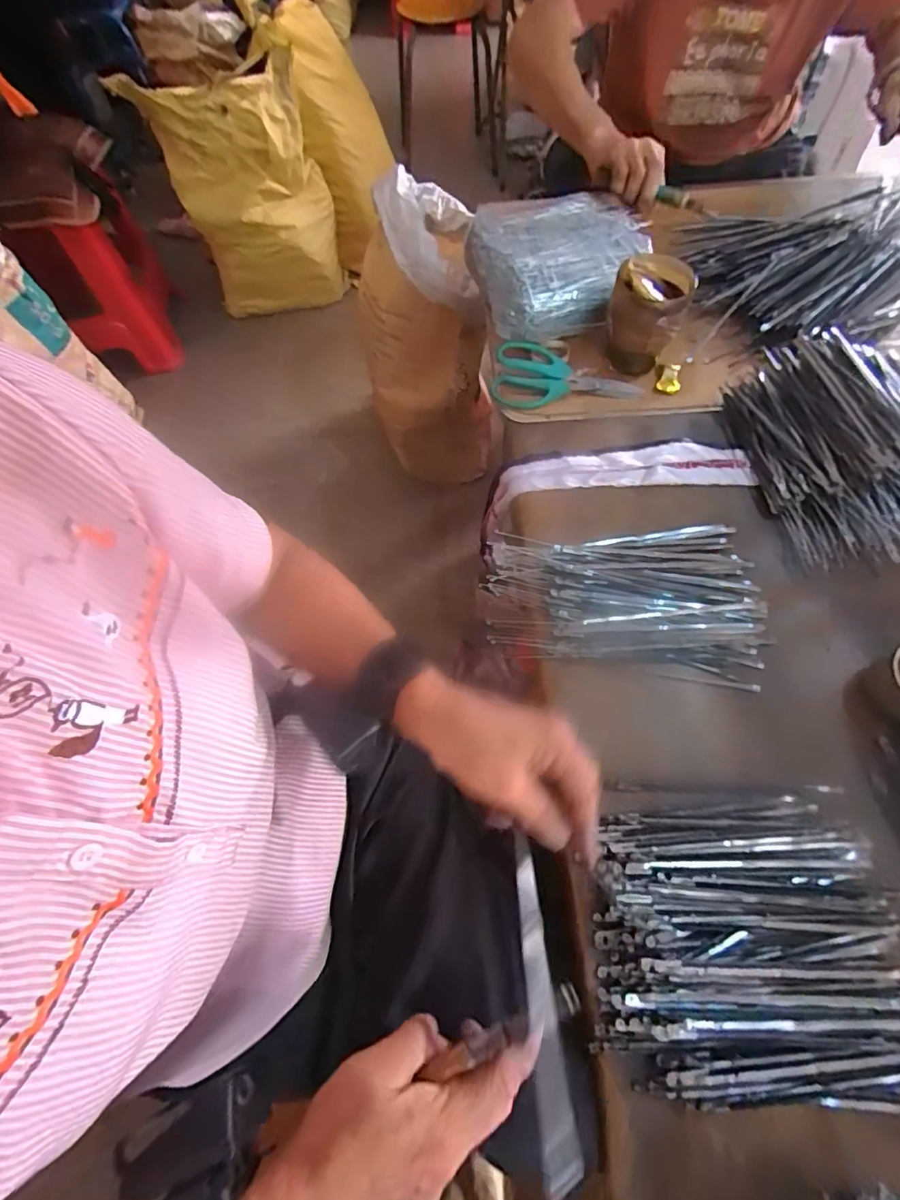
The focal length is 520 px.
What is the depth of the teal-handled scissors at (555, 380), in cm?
64.3
